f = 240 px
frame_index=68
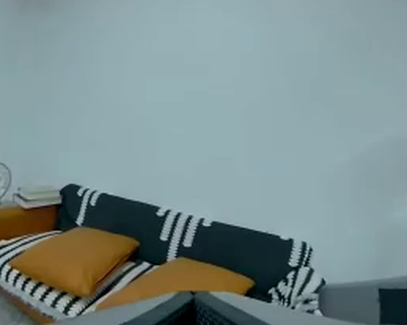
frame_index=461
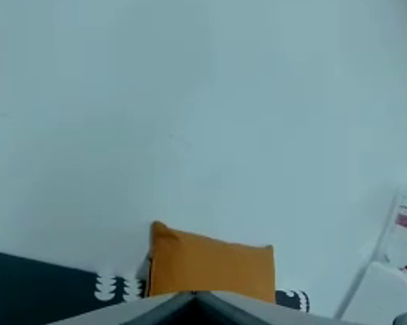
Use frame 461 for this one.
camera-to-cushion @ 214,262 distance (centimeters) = 52.0
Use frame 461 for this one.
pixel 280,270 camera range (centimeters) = 75.0
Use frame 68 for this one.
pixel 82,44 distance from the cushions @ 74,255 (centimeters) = 141.3
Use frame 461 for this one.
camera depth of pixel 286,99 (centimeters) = 65.1
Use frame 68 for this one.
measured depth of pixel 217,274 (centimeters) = 95.5
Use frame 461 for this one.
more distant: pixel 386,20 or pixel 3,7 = pixel 386,20
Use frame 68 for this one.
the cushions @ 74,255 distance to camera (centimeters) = 86.0
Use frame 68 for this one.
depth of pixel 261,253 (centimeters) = 106.2
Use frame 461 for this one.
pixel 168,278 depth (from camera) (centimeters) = 46.4
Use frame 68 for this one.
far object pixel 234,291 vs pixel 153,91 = pixel 153,91
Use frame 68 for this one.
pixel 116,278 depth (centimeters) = 96.1
